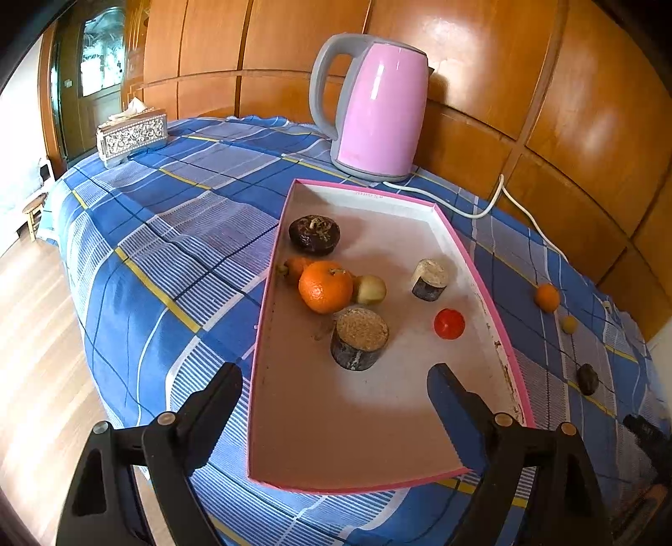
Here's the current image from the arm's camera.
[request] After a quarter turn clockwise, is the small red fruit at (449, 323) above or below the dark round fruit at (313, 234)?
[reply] Below.
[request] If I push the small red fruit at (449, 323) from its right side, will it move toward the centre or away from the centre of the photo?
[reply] Toward the centre.
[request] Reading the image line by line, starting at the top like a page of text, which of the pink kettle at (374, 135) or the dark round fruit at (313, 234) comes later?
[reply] The dark round fruit.
